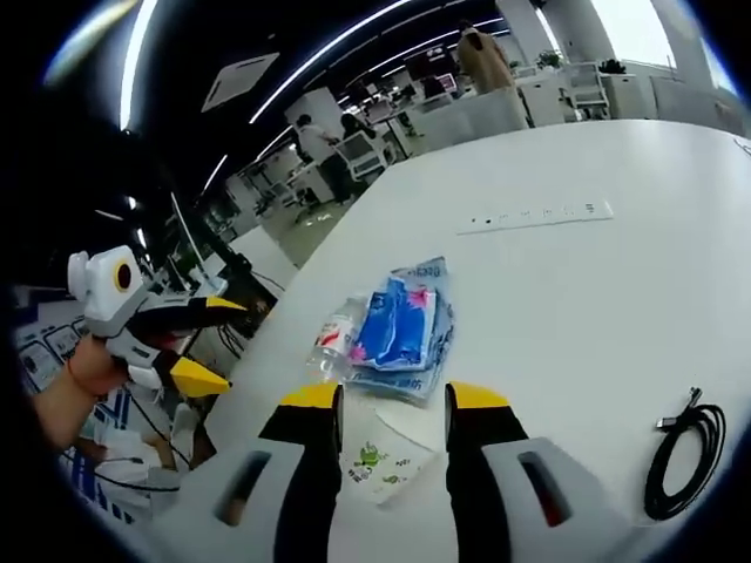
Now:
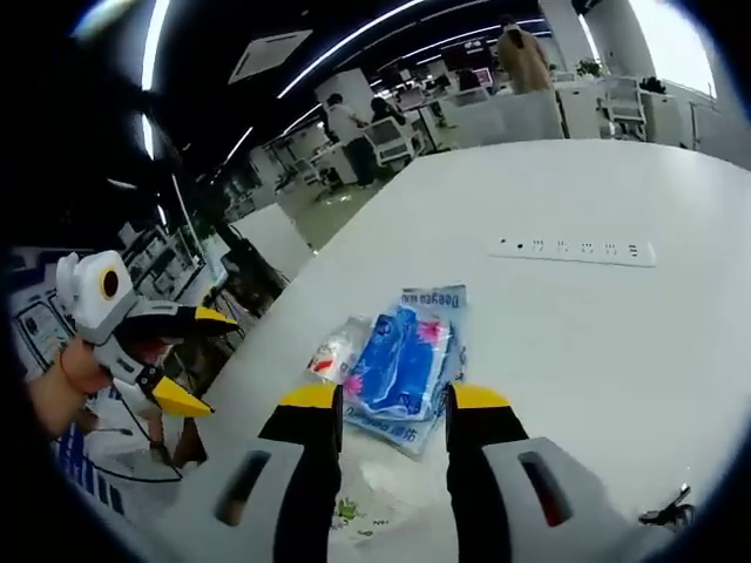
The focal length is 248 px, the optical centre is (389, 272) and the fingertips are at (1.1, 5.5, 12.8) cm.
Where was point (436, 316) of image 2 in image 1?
[422, 285]
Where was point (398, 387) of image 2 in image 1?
[398, 343]
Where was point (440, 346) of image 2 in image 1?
[429, 308]
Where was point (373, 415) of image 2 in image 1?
[380, 369]
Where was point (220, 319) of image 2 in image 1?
[232, 307]
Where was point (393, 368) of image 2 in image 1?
[391, 329]
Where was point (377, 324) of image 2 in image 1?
[372, 301]
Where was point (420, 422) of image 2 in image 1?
[422, 372]
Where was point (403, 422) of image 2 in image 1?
[407, 373]
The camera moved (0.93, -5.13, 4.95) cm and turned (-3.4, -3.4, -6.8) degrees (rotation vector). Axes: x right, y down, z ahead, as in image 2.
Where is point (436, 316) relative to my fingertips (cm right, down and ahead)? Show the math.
Match in image 1: (422, 285)
Lens distortion: small
With the camera's turn undone = (422, 285) rotated by (3.4, 3.4, 6.8) degrees = (436, 275)
Parallax in y = 275 - 316 = -41 px
Pixels from centre = 275 - 272 = 3 px
Depth = (focal length * move down - pixels from centre * move ahead) / parallax = (248 * (-5.13) - 3 * 4.95) / (-41) = (-1272.24 - 14.85) / (-41) = -1287.09 / (-41) = 31.4 cm
Right of the camera ~ 6.0 cm
Down from the camera ~ 5.7 cm
Offset = (right, down, depth) - fingertips = (6.0, 5.7, 31.4) - (1.1, 5.5, 12.8) = (4.9, 0.2, 18.6) cm
Between the fingers? no
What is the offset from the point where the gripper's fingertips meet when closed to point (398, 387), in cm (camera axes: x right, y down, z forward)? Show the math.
Match in image 1: (398, 343)
Lens distortion: too large to triangulate
Depth by eye ~ 24.0 cm
Right of the camera ~ 1.0 cm
Down from the camera ~ 12.1 cm
Offset = (right, down, depth) - fingertips = (1.0, 12.1, 24.0) - (1.1, 5.5, 12.8) = (-0.1, 6.6, 11.2) cm
Between the fingers? no
